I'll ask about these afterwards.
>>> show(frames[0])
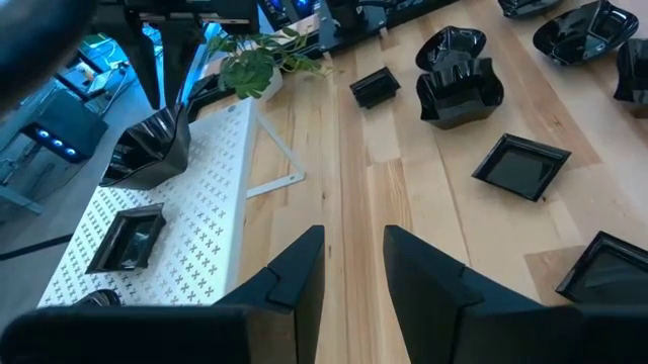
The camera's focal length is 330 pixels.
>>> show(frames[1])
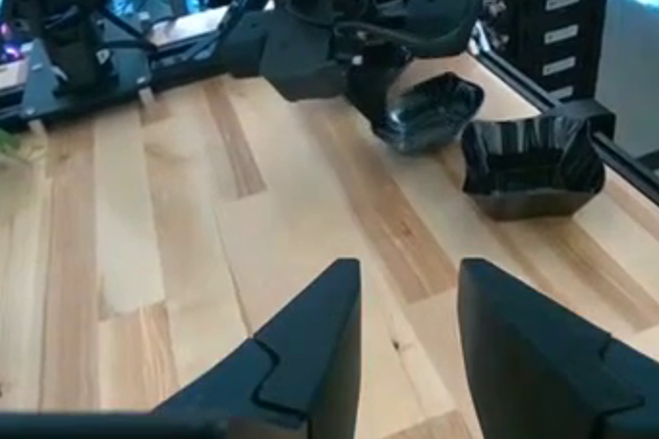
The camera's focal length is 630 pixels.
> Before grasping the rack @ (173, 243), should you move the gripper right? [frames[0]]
No.
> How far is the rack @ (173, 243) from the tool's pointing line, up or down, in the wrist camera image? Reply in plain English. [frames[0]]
Approximately 8.1 centimeters down.
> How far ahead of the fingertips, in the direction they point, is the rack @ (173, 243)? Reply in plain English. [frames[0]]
14.0 centimeters or so.
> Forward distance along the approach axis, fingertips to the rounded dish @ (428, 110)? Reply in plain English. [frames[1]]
38.2 centimeters.
